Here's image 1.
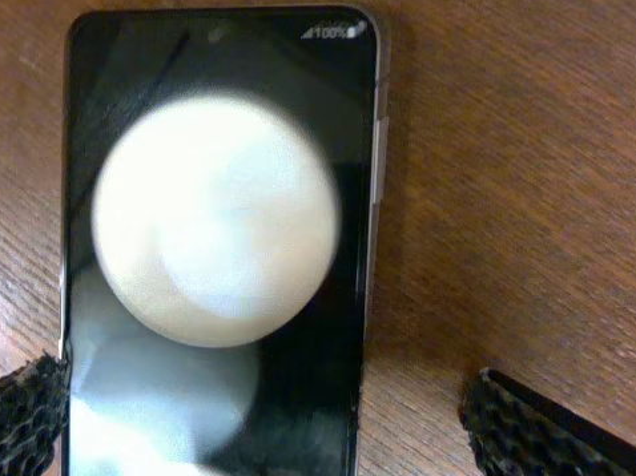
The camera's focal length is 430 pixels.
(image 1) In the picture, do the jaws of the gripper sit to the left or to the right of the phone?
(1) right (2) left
(1) right
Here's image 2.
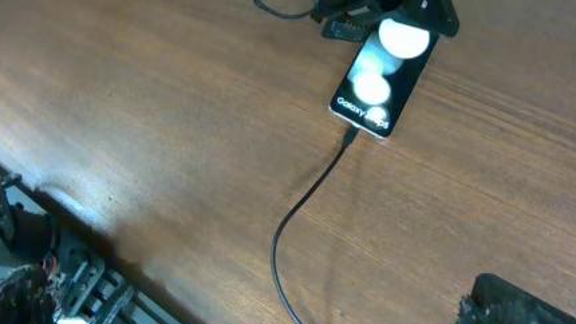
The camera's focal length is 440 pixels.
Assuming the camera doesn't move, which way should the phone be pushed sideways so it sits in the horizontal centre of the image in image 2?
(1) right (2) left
(2) left
